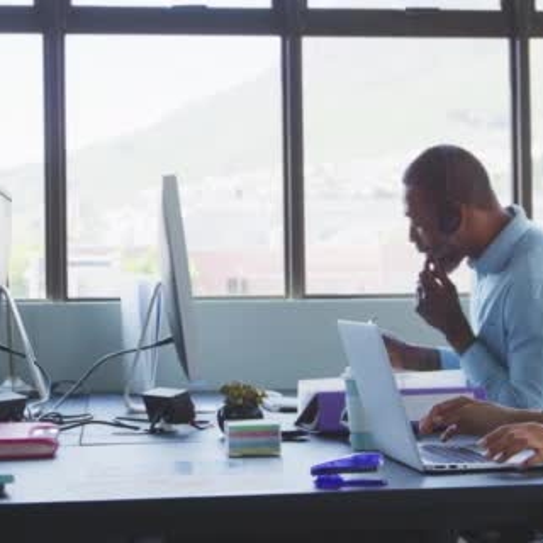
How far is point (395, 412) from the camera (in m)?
1.635
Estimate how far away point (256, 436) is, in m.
1.842
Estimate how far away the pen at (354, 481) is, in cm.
148.6
